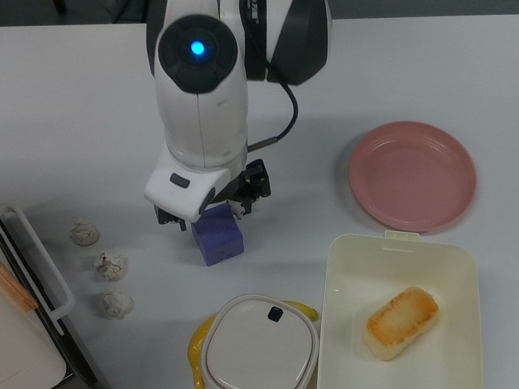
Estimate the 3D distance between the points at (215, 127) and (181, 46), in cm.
7.7
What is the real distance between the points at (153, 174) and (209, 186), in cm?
6.1
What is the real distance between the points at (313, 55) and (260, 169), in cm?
19.3
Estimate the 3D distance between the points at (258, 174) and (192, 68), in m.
0.252
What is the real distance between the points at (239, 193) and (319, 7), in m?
0.265
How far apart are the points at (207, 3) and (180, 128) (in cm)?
12.1
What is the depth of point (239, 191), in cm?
79.6
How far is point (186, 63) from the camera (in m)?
0.525
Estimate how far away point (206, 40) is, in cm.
53.0
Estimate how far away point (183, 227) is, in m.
0.828
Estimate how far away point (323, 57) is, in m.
0.623
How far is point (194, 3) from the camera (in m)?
0.572
